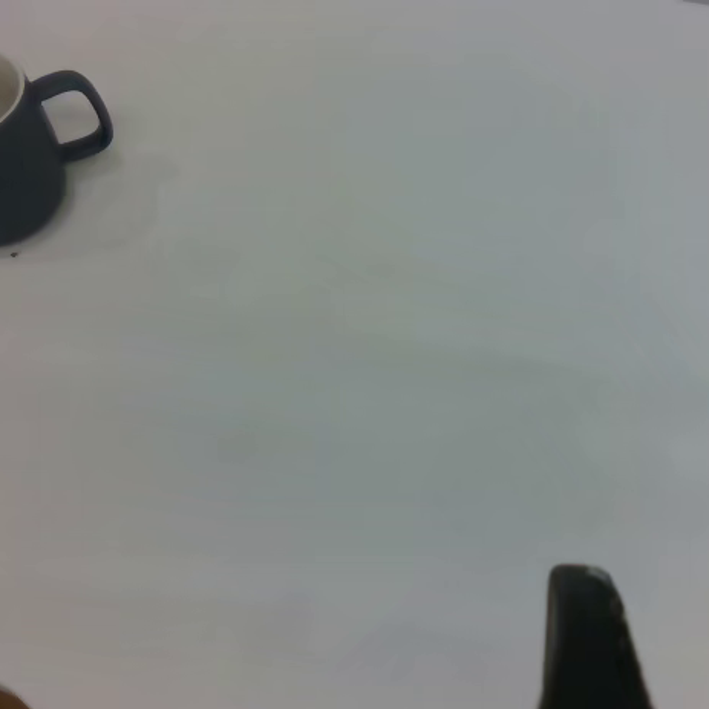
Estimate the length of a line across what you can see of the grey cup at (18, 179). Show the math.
Actual span ≈ 10.2 cm
Edge pixels: (18, 68), (18, 242)
Apparent span = 242 − 68 = 174 px
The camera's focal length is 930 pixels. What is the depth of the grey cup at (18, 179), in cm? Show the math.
Distance from the camera = focal length × actual span ÷ apparent span = 930 × 10.2 ÷ 174 = 54.5 cm
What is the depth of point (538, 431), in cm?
52.7
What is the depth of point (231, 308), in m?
0.55
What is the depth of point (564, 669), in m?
0.10
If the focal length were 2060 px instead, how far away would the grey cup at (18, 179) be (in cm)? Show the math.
Distance from the camera = focal length × actual span ÷ apparent span = 2060 × 10.2 ÷ 174 = 120.8 cm
